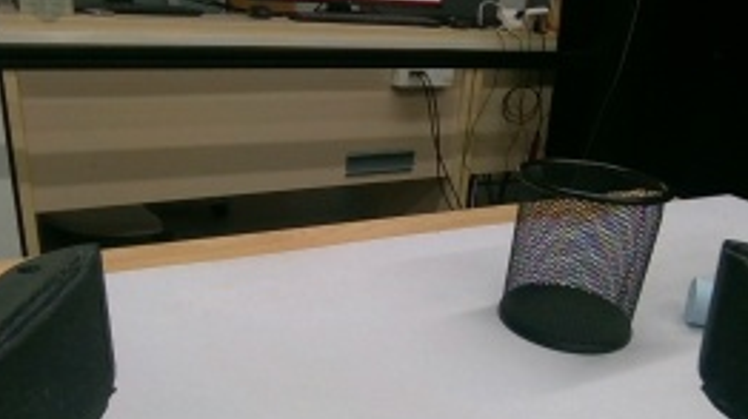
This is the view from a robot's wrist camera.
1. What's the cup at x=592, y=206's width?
That'd be about 0.076 metres.
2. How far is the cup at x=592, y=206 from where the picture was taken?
0.333 metres or so.
